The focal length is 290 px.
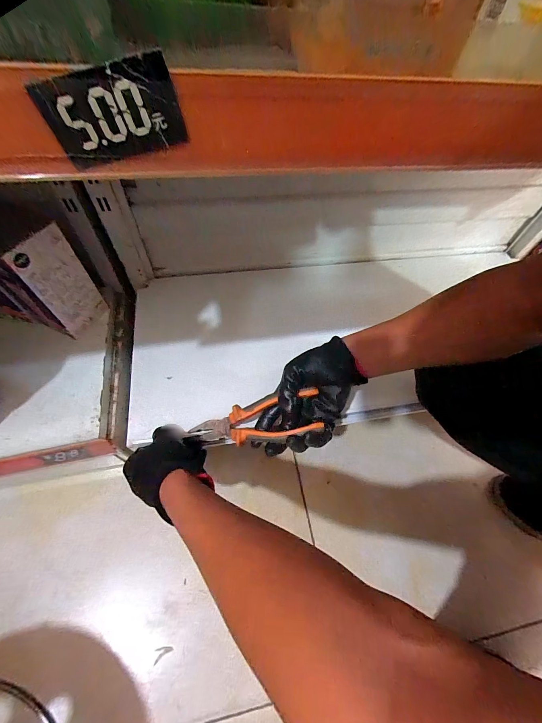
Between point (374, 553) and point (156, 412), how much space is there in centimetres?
43.9

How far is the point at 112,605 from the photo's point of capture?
0.433m

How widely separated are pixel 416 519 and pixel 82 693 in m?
0.561

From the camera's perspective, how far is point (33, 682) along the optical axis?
1.275ft

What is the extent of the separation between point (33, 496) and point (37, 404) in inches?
7.16

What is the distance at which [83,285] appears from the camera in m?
0.472

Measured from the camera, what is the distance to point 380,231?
653 millimetres

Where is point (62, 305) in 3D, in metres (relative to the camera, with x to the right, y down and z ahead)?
(-0.328, -0.088, 0.454)

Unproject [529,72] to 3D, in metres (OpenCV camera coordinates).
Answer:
(0.143, -0.160, 0.159)

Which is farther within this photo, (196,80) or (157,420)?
(157,420)

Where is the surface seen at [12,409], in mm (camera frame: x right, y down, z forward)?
(-392, 73, 436)

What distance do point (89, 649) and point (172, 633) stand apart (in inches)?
4.47

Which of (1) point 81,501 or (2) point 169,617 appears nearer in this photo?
(2) point 169,617

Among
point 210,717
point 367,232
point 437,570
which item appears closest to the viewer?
point 210,717

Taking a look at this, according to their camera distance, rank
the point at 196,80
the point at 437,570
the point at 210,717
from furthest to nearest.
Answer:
the point at 437,570
the point at 210,717
the point at 196,80

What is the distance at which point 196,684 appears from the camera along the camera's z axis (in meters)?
0.394

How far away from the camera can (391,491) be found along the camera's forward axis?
55.2 centimetres

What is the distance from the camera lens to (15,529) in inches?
18.66

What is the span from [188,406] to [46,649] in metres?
0.383

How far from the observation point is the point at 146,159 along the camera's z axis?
14.7 centimetres

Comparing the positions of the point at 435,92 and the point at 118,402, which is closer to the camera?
the point at 435,92

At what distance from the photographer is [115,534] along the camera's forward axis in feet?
1.576

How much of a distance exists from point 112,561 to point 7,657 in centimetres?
15.5
